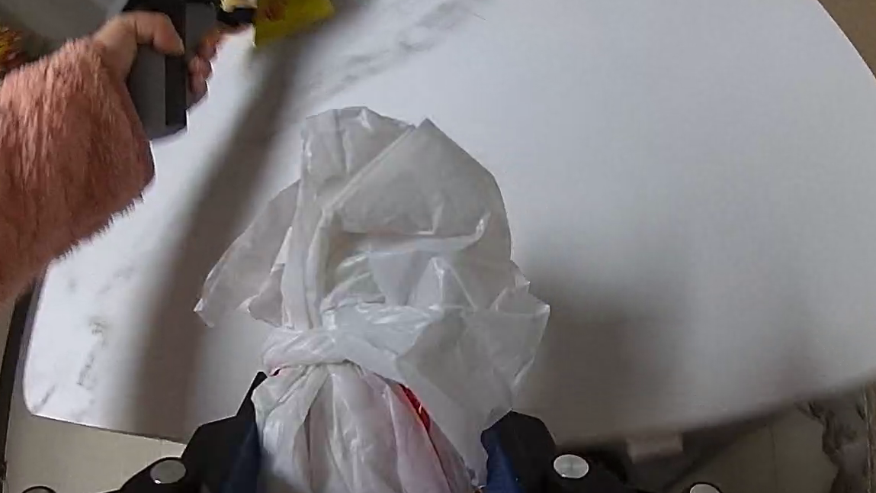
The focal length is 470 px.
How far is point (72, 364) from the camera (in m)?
0.364
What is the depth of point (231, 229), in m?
0.313
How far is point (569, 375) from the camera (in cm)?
17.4
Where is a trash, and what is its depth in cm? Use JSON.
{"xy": [386, 282], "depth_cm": 10.6}
